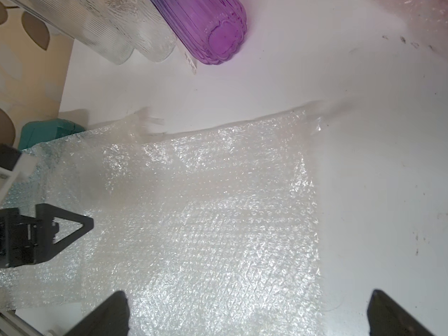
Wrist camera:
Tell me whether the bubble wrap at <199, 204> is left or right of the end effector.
left
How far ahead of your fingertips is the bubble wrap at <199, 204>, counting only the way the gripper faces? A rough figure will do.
233 mm
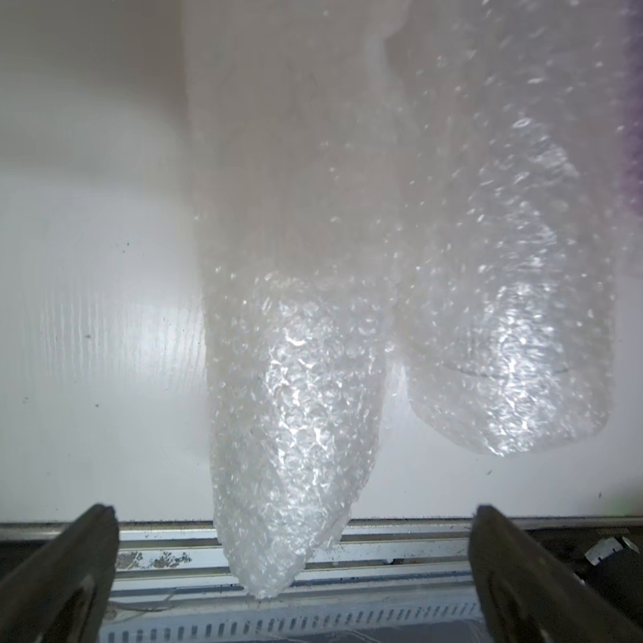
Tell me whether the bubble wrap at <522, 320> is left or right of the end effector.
right
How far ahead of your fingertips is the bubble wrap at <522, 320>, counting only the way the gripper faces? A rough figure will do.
67 mm
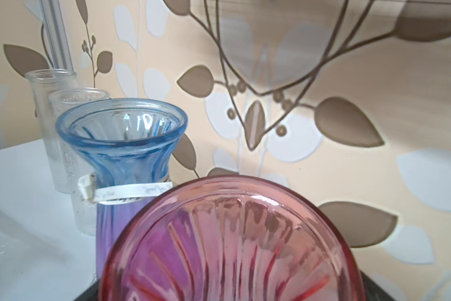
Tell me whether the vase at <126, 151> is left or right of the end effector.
left
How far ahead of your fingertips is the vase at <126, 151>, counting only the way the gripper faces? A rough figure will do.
85 mm
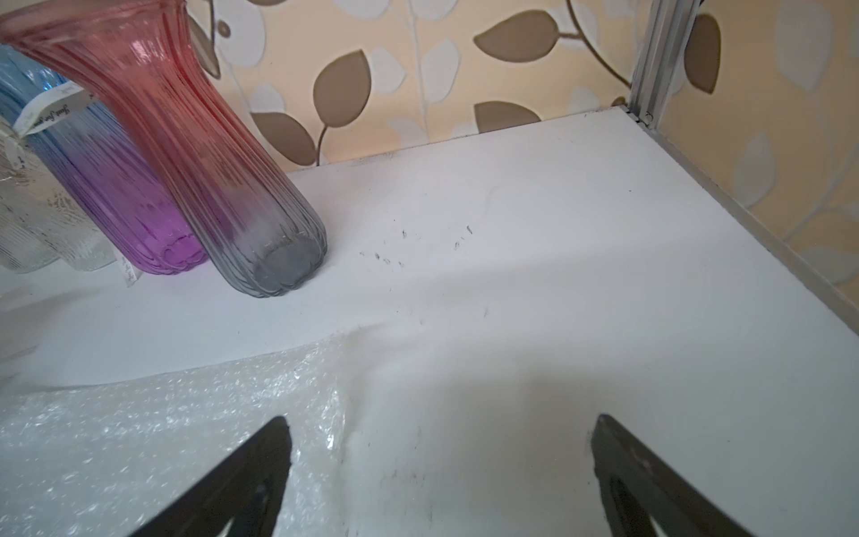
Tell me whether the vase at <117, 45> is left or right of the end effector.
left
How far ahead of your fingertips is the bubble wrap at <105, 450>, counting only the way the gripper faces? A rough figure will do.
77 mm
